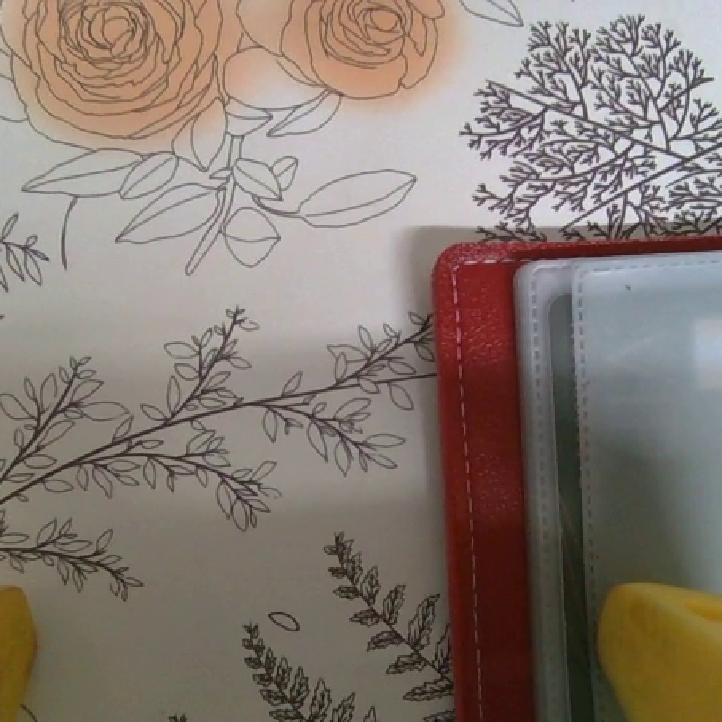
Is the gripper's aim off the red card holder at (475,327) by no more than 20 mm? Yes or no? No.
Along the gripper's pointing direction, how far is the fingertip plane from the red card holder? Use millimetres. 21
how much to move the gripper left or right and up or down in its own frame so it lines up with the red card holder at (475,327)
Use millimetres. 21 to the right and 38 up
